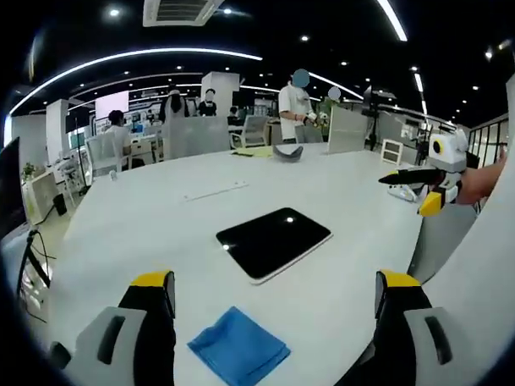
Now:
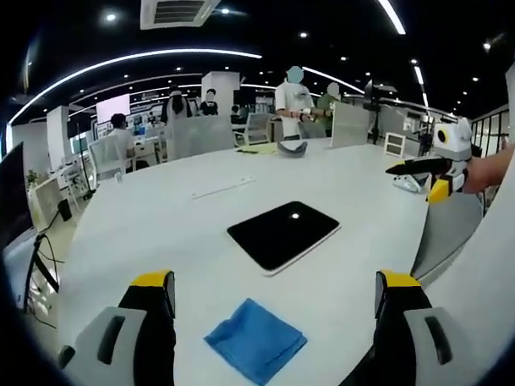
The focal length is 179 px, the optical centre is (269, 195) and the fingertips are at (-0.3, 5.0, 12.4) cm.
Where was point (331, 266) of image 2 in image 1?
[320, 275]
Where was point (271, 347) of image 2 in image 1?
[253, 357]
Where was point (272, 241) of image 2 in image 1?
[262, 248]
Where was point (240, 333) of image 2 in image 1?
[223, 341]
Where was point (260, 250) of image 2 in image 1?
[248, 257]
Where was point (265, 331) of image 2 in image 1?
[249, 340]
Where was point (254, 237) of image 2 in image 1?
[243, 243]
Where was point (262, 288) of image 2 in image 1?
[248, 296]
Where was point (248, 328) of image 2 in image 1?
[231, 336]
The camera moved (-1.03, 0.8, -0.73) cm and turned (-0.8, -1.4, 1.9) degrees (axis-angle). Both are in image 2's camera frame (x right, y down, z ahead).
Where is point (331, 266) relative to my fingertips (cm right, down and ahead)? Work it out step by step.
Match in image 1: (320, 275)
Lens distortion: small
Corrected for the turn = (320, 275) rotated by (0.8, 1.4, -1.9) degrees = (327, 271)
Disparity in y = 271 - 266 = 5 px, too small to triangulate
Estimated depth ~ 29.9 cm
Right of the camera ~ 11.3 cm
Down from the camera ~ 13.1 cm
From the fingertips = (right, down, depth) - fingertips = (11.3, 13.1, 29.9) - (-0.3, 5.0, 12.4) = (11.6, 8.1, 17.5) cm
Would the fingertips close on that exact spot? no
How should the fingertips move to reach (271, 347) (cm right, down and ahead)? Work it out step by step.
Match in image 1: (253, 357)
Lens distortion: too large to triangulate
Estimated depth ~ 15.8 cm
Right of the camera ~ 0.1 cm
Down from the camera ~ 18.4 cm
From the fingertips = (right, down, depth) - fingertips = (0.1, 18.4, 15.8) - (-0.3, 5.0, 12.4) = (0.4, 13.4, 3.4) cm
Would the fingertips close on that exact spot? no
